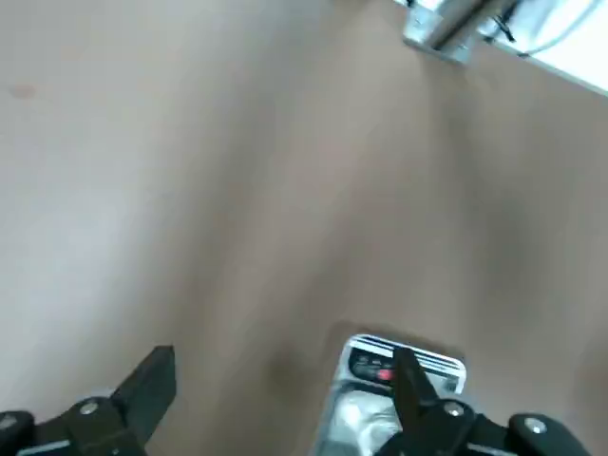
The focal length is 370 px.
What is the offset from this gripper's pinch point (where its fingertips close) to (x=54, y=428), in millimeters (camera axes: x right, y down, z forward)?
(-57, 1, -60)

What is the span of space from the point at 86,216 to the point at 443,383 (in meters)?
0.437

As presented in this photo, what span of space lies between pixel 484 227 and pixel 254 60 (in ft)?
1.076

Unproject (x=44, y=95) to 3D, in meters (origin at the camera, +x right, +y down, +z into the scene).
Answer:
(-0.269, -0.142, 0.376)

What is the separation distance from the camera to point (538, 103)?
17.48 inches

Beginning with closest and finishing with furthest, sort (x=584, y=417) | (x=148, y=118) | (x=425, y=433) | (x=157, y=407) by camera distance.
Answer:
(x=425, y=433) → (x=157, y=407) → (x=148, y=118) → (x=584, y=417)

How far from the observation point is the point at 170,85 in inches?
15.37

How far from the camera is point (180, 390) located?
0.401 metres

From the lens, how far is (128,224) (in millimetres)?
390

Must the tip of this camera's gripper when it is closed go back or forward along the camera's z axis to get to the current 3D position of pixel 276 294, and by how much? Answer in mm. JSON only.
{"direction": "forward", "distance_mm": 255}

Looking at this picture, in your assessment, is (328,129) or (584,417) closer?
(328,129)

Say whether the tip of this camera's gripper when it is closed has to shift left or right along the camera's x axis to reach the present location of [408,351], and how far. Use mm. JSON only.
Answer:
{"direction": "right", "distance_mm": 46}

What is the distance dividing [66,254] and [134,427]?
34.2 centimetres

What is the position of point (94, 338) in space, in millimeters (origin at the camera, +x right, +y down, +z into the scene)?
(-225, 112, 389)

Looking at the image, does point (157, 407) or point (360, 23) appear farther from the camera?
point (360, 23)

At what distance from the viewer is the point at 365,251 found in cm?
42.2

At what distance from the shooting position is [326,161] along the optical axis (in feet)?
1.356

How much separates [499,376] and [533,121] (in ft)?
1.034

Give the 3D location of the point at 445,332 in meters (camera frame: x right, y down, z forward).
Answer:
(0.166, 0.119, 0.438)

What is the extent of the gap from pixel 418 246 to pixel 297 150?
0.178 meters

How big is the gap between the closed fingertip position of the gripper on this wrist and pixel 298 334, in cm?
26.7

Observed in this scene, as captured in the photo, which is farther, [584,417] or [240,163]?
[584,417]

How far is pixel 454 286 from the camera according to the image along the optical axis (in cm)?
43.8

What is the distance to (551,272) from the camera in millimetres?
454

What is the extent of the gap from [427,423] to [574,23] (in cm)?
55.0

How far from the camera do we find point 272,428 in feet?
1.362

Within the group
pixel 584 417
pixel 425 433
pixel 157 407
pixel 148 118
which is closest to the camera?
pixel 425 433
